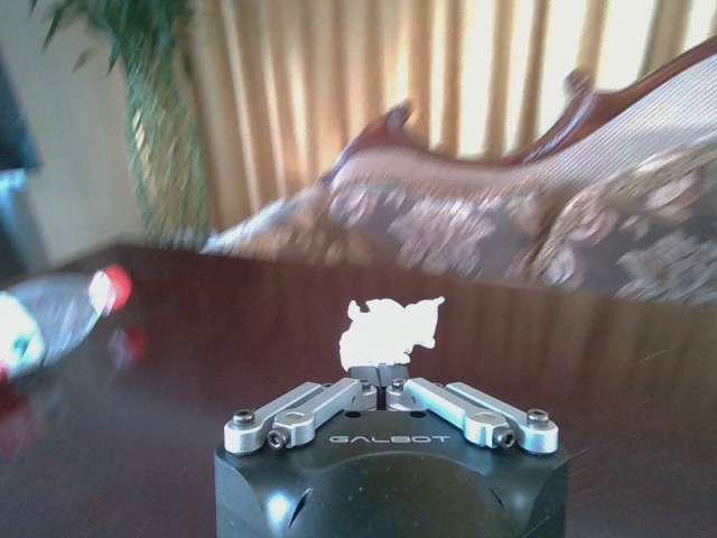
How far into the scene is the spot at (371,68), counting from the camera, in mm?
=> About 2086 millimeters
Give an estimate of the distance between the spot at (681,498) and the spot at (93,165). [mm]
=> About 2844 millimeters
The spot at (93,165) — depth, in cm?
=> About 244.3 centimeters
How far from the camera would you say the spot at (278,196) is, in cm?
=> About 252.8 centimeters
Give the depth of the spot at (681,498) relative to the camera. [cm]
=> About 21.9 centimeters
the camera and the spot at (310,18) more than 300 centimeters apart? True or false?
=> False
